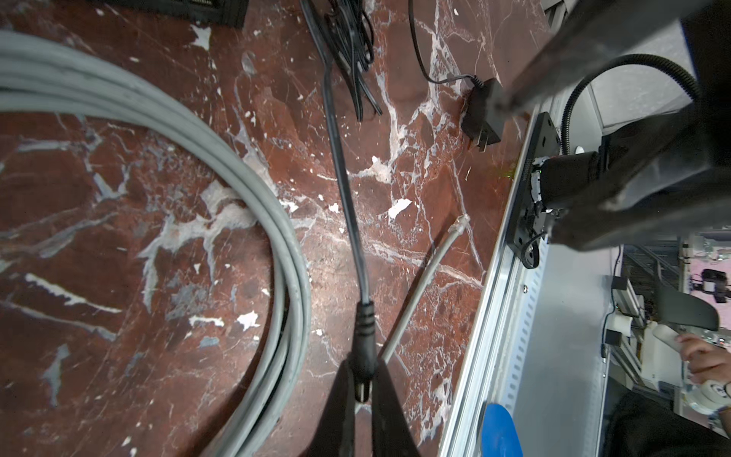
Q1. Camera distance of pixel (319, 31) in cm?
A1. 17.1

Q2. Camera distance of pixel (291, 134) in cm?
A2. 16.0

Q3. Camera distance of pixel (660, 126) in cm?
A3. 9.0

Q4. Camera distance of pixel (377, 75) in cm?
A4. 19.9

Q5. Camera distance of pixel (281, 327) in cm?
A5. 15.4

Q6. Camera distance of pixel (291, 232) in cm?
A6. 14.6

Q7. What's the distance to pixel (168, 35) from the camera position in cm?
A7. 12.4

